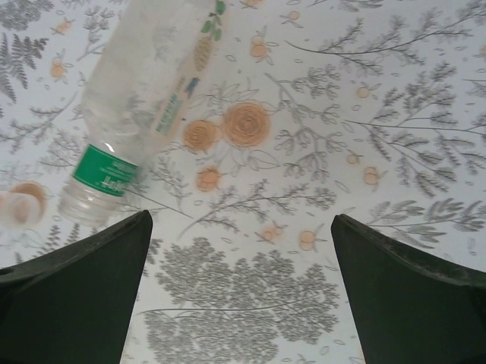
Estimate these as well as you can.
[request] How far do I need to slide sideways to line up with the pale cap near (18, 209)? No need to be exact. Tell me briefly.
[reply] Maybe 208 mm left.
[request] If I'm looking through this camera, how far away is the pale cap near (18, 209)? No need to be exact. Tell me briefly.
[reply] Looks like 275 mm.
